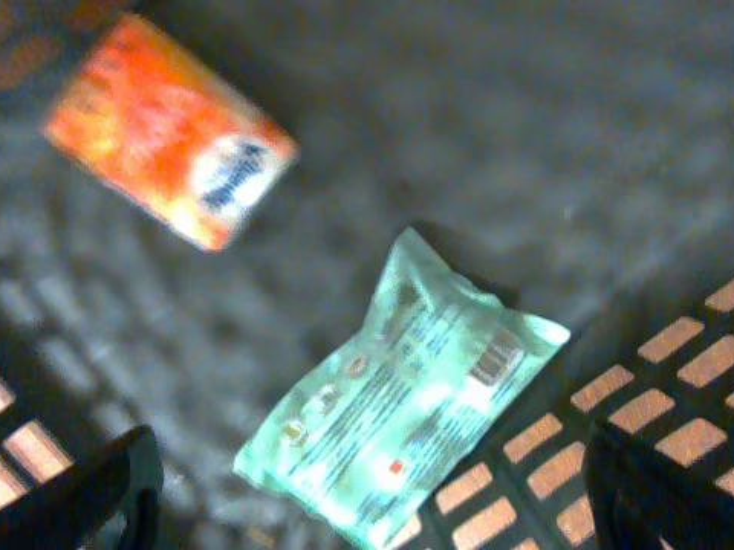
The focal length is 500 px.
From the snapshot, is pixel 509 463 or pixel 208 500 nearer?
pixel 509 463

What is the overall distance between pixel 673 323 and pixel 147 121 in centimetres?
22.9

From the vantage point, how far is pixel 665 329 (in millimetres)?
214

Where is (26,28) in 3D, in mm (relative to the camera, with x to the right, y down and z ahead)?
(-113, -82, 166)

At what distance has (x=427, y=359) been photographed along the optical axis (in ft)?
0.656

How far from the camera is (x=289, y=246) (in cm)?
21.3

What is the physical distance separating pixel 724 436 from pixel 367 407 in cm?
12.4

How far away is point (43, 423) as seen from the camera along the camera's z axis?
0.202m

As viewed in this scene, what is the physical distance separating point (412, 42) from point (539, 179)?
0.263 feet

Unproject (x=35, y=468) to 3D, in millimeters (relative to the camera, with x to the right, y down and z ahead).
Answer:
(-126, 73, 189)

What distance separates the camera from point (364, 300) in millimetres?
219

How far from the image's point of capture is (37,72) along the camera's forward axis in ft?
0.606

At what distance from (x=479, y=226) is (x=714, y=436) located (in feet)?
0.378

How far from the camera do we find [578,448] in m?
0.189

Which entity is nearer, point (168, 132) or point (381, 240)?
point (168, 132)

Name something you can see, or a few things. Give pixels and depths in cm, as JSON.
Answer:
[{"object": "orange packet", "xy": [172, 129], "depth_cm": 17.6}, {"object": "pale green packet", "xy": [398, 396], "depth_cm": 19.9}]

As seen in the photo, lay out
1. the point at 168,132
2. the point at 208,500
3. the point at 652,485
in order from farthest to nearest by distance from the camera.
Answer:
the point at 208,500, the point at 168,132, the point at 652,485

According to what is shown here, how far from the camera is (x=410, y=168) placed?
0.213 m
